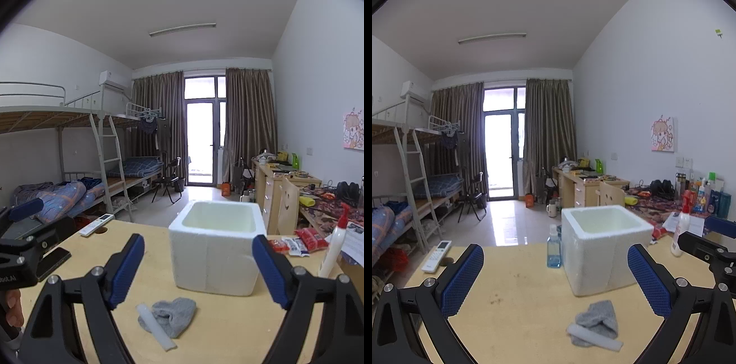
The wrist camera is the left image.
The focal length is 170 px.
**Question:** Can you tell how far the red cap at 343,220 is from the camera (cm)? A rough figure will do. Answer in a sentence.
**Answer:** I'd say 25cm.

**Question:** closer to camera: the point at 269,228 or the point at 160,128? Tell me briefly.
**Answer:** Looks like the point at 269,228.

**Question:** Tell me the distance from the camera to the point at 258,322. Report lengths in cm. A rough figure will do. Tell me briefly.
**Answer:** 22cm from the camera.

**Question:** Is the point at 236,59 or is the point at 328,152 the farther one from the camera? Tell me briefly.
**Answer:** Farther: the point at 236,59

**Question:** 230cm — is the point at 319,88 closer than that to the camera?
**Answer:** Yes

